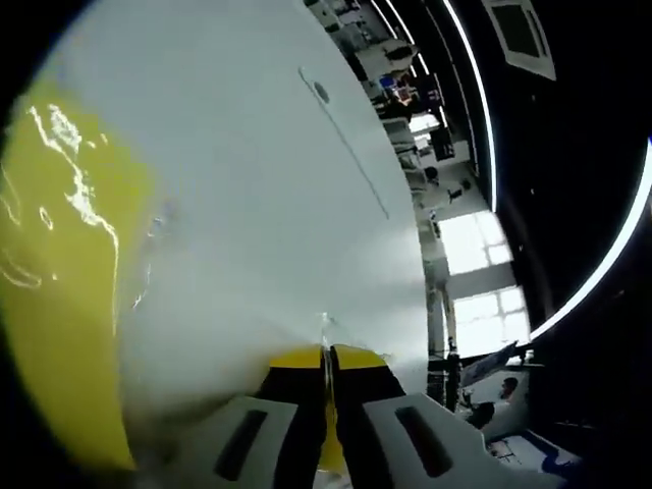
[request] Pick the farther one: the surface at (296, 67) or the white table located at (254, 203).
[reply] surface at (296, 67)
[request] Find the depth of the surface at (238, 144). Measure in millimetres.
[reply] 111
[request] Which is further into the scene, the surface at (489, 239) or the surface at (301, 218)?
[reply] surface at (489, 239)
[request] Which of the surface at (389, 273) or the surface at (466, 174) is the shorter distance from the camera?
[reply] surface at (389, 273)
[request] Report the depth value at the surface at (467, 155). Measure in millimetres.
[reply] 5332
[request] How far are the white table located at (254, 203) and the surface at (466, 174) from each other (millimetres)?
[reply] 7048
